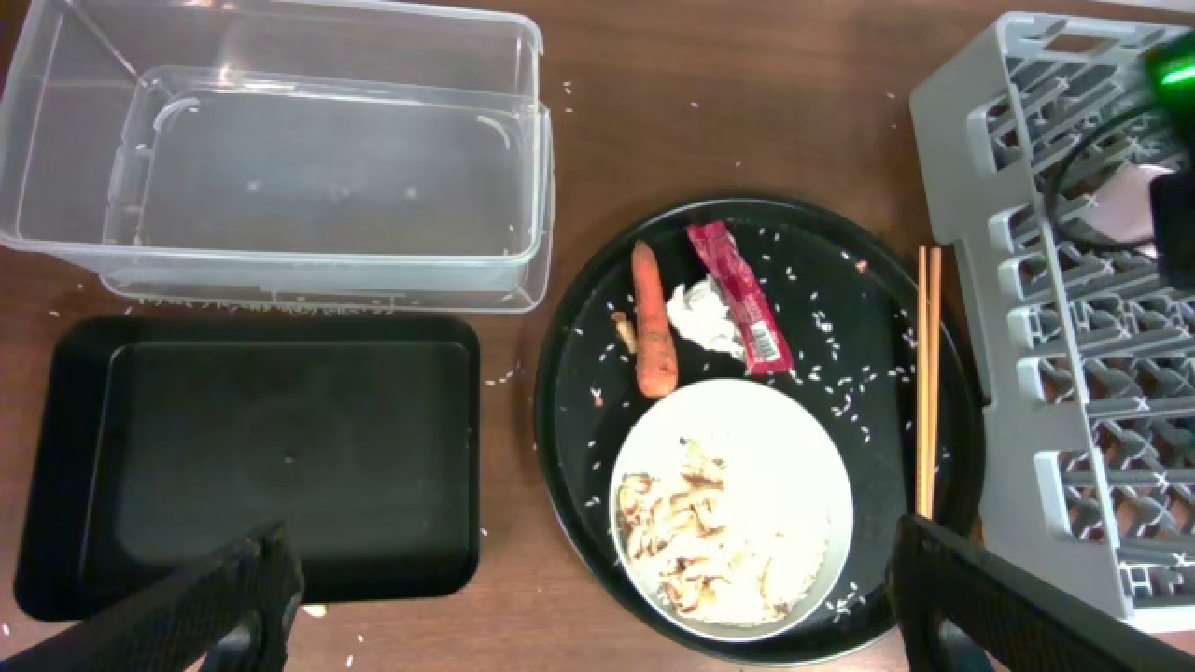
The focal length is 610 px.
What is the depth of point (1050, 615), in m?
0.063
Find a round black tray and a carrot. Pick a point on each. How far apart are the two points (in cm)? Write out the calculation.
Round black tray: pixel (798, 241), depth ≈ 52.5 cm
Carrot: pixel (658, 351), depth ≈ 45.6 cm
Offset in the image plane ≈ 15.9 cm
Depth offset = 52.5 - 45.6 = 6.9 cm
Distance = sqrt(offset in the image plane^2 + depth offset^2) = sqrt(15.9^2 + 6.9^2) = 17.3 cm
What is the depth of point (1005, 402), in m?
0.475
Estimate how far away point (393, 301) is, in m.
0.457
